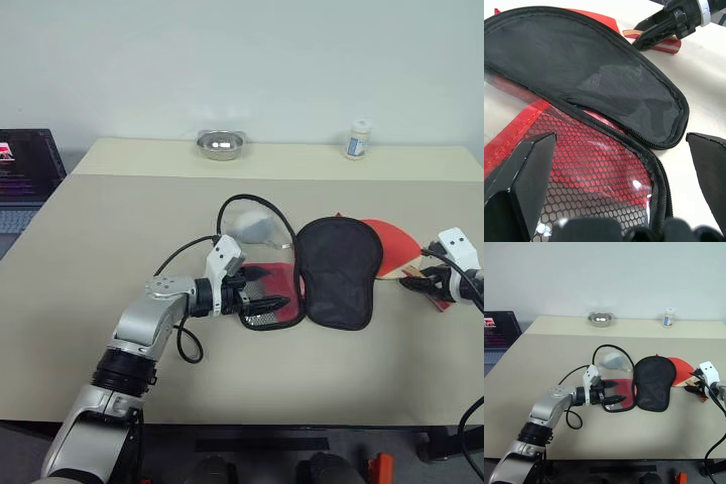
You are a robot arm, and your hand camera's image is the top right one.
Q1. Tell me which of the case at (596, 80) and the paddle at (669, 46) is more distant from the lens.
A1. the paddle

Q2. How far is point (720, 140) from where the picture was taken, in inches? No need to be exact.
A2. 3 inches

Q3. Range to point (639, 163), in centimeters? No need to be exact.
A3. 17 centimeters

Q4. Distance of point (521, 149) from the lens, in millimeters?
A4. 72 millimeters

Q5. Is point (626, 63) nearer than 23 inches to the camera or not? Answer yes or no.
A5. yes

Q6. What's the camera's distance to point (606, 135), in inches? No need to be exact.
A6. 7 inches

